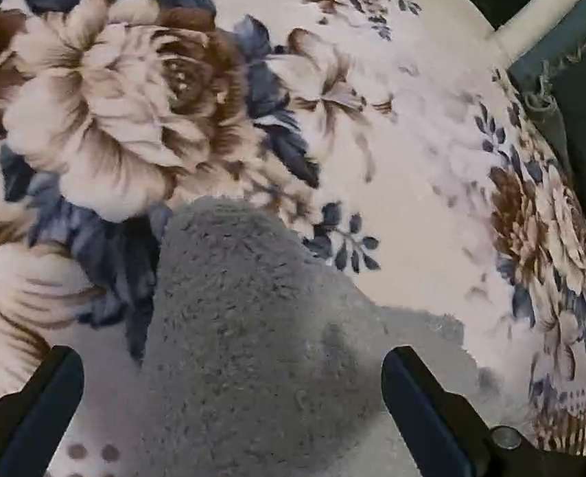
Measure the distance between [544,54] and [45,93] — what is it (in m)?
0.66

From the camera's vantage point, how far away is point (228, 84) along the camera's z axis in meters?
0.31

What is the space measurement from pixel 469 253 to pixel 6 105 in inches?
16.33

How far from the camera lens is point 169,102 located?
0.28 metres

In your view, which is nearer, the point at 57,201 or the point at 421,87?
the point at 57,201

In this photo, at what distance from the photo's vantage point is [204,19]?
31.2 centimetres

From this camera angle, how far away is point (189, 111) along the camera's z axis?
28.6 centimetres

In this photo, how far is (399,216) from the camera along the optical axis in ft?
1.19

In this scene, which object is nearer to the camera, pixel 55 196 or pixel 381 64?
pixel 55 196

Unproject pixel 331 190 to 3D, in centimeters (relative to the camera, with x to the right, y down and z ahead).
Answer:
(3.1, -3.8, 33.2)

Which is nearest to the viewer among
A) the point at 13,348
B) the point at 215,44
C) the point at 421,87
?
the point at 13,348

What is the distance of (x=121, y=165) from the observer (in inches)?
9.98

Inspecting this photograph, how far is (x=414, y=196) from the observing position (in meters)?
0.38

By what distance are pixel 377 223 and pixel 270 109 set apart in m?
0.12

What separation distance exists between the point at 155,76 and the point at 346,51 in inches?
7.66

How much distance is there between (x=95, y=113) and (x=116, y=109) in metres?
0.01

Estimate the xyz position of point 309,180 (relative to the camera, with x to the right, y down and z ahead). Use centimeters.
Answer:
(1.3, -4.4, 32.3)

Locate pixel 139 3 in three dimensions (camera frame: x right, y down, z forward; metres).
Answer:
(-0.116, -0.188, 0.285)

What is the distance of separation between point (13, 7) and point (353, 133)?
0.30 m

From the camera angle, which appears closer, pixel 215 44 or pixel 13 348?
pixel 13 348

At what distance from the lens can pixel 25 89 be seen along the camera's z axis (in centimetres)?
22.9

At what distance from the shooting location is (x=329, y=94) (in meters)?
0.36

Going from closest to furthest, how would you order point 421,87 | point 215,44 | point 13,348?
point 13,348
point 215,44
point 421,87
